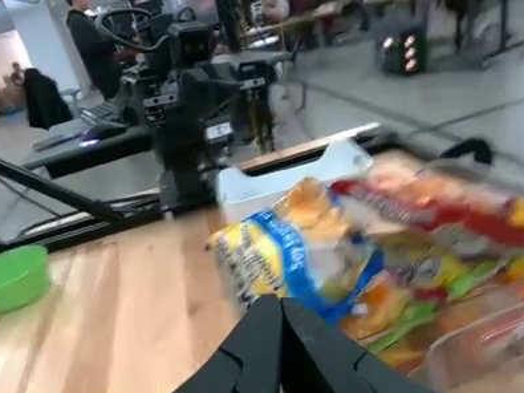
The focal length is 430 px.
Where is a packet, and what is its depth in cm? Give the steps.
Position in the image: (295, 252)
Endpoints: (239, 300), (357, 228)
Apparent size = √((357 - 239)² + (300 - 228)²) = 138 px
True size ≈ 9.4 cm
Depth = focal length · true size / apparent size = 430 · 9.4 / 138 = 29.3 cm
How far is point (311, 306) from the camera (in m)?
0.274
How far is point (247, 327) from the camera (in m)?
0.083
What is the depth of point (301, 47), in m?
5.997
